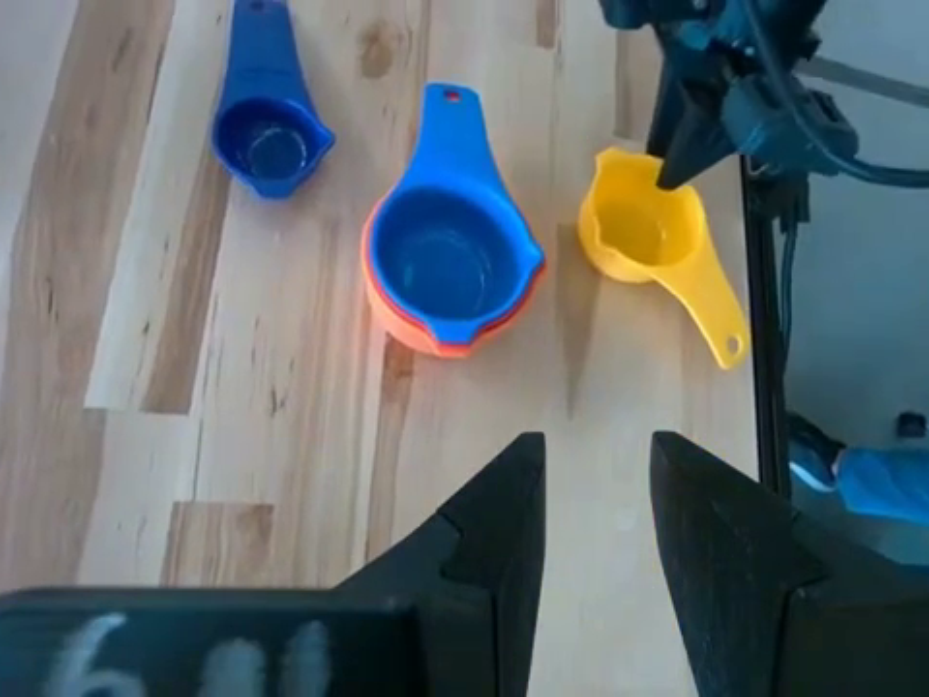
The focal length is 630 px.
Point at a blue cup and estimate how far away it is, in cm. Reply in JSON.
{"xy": [269, 134], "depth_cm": 33.6}
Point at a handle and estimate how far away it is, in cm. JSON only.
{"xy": [695, 281], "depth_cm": 36.4}
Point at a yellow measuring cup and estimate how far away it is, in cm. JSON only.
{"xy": [645, 235], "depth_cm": 38.7}
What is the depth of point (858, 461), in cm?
127.9
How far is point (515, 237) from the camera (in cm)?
31.3
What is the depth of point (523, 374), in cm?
35.5
